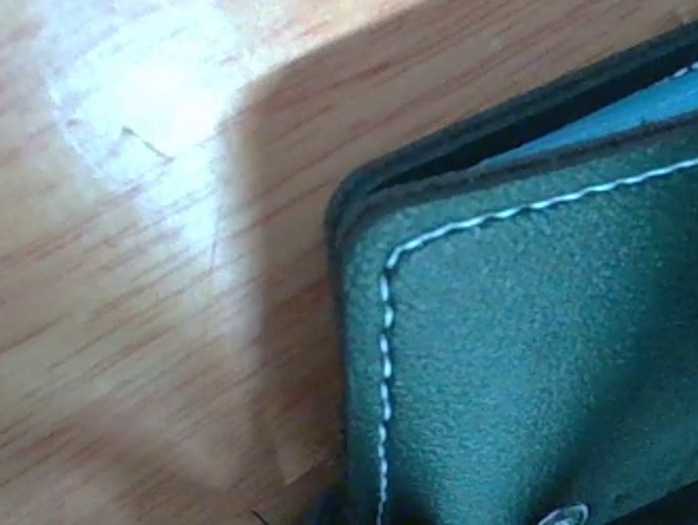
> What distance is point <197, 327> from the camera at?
2.9 inches
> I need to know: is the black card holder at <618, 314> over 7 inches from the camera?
no
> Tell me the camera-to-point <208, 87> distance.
2.4 inches
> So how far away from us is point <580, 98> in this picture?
3.2 inches
